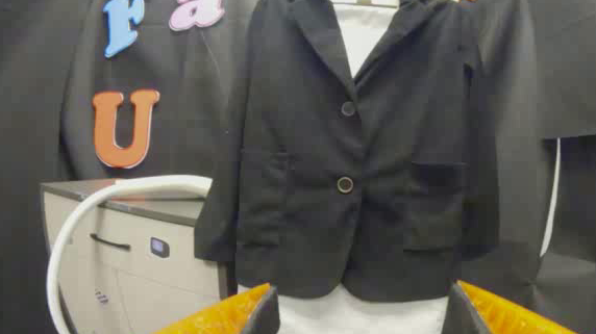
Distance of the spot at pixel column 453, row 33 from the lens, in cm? About 49.8 centimetres.
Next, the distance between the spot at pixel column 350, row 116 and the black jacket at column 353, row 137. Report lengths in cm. About 4.0 centimetres.
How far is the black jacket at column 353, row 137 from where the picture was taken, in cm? About 49.6 centimetres.
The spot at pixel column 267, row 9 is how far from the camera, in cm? About 58.2 centimetres.
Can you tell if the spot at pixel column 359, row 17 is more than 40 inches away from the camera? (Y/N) N.
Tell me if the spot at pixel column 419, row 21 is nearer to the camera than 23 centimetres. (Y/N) N.
